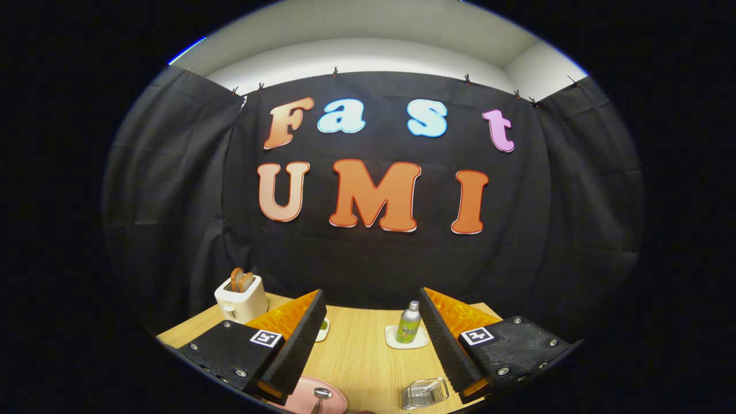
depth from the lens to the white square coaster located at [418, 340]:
45 centimeters
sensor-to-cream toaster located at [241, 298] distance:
39 centimeters
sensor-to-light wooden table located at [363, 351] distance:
41 centimeters
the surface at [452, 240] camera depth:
74 centimeters
